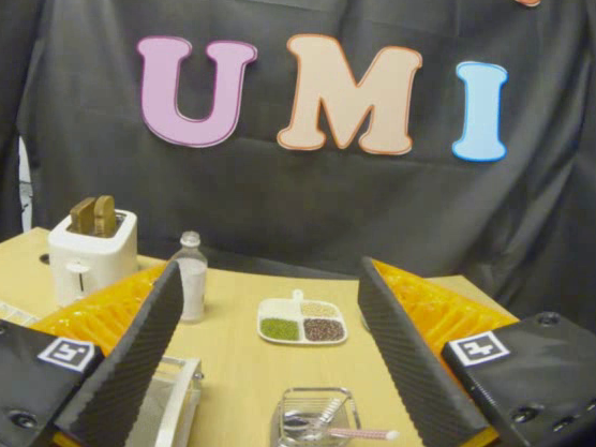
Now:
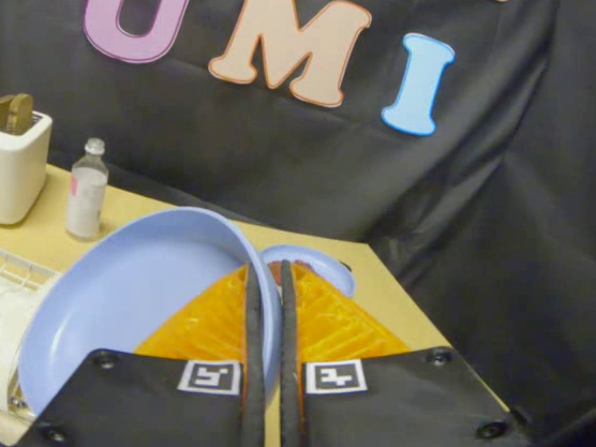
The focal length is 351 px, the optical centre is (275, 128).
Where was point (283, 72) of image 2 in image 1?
[350, 130]
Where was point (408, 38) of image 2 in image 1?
[460, 67]
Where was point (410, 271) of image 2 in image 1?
[506, 290]
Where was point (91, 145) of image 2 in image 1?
[186, 238]
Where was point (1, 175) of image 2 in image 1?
[101, 276]
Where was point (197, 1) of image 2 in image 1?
[251, 76]
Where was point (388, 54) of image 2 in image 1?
[445, 88]
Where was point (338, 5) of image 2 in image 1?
[387, 52]
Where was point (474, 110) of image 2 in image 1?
[538, 123]
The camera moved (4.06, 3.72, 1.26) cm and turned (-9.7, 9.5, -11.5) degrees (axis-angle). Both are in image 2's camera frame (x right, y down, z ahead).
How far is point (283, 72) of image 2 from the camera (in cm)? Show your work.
Same point in image 1: (350, 130)
Lens distortion: too large to triangulate
Depth by eye ≈ 85.5 cm
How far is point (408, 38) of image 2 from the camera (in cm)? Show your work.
Same point in image 1: (460, 67)
Lens distortion: too large to triangulate
Depth by eye ≈ 87.5 cm
